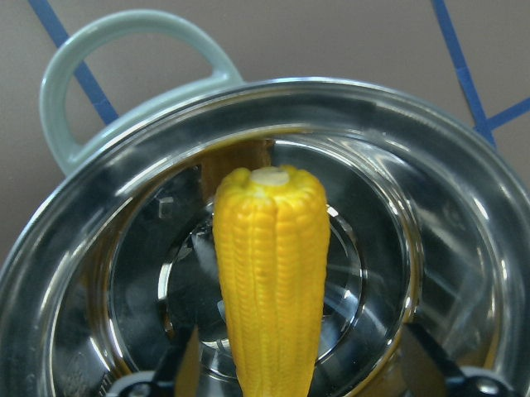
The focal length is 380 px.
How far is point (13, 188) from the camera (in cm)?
24.2
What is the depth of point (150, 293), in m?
0.23
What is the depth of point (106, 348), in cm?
21.2
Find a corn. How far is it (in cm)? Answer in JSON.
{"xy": [271, 221], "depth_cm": 15.8}
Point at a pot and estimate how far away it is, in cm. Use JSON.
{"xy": [111, 266], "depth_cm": 21.0}
